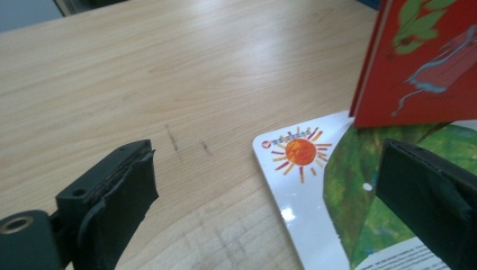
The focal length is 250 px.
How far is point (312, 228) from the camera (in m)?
0.145
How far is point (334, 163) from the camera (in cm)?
16.9
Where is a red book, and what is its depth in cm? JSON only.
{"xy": [416, 89], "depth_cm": 15.7}
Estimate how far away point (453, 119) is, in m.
0.177
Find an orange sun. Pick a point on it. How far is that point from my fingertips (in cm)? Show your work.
Where the fingertips would meet: at (259, 151), depth ≈ 11.4 cm
Orange sun: at (304, 151), depth ≈ 17.7 cm
Forward = object depth − fingertip depth = 17.7 − 11.4 = 6.3 cm
Right of the fingertips ≈ 3.8 cm
Down from the fingertips ≈ 0.4 cm
Total distance = √(forward² + right² + down²) = √(6.3² + 3.8² + 0.4²) = 7.4 cm
